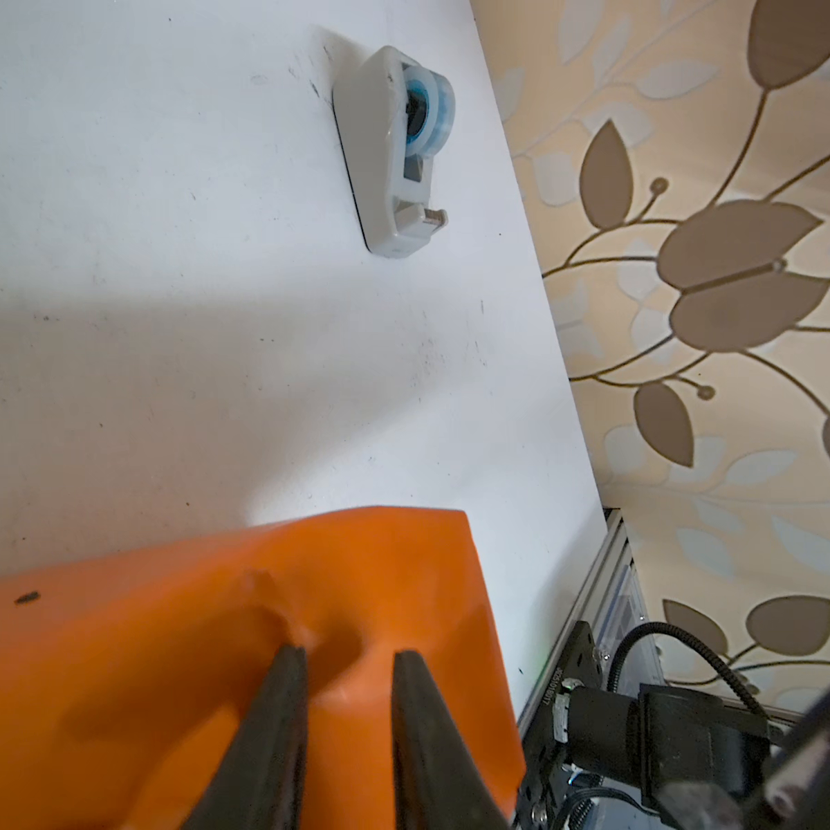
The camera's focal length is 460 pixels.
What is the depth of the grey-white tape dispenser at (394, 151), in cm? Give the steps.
Physical span ≈ 6.9 cm
Endpoints: (345, 162), (446, 141)
Span in pixels = sqrt((446 - 345)^2 + (162 - 141)^2) = 103 px
Depth = focal length * physical span / span in pixels = 460 * 6.9 / 103 = 30.8 cm
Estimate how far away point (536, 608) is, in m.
0.437
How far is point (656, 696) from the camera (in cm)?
37.0
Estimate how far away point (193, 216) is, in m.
0.235
